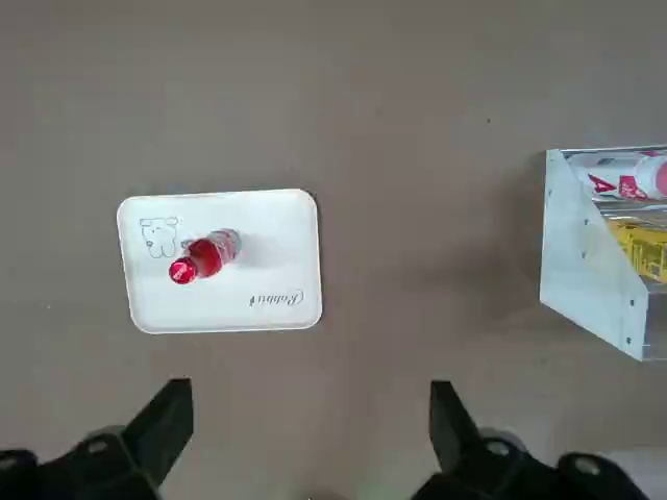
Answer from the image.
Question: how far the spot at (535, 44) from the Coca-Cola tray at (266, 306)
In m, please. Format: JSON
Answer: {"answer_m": 0.559}

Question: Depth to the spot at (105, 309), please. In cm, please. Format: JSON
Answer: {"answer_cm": 65.6}

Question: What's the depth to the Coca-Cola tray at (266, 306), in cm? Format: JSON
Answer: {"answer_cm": 65.0}

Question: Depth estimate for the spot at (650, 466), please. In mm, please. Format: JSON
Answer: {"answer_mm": 700}

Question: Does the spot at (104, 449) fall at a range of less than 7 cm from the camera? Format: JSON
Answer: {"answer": false}

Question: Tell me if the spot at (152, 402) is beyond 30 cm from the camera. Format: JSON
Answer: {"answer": false}

